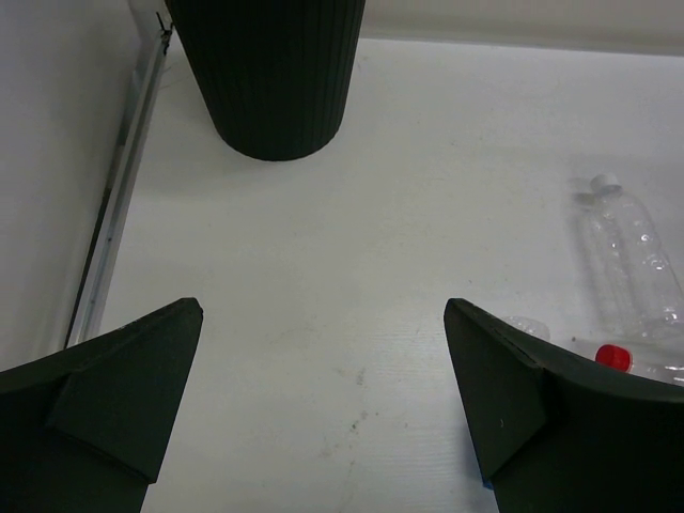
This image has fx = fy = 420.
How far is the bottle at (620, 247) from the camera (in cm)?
51.7
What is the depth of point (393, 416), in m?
0.431
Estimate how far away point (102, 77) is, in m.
0.572
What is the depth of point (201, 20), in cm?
36.7
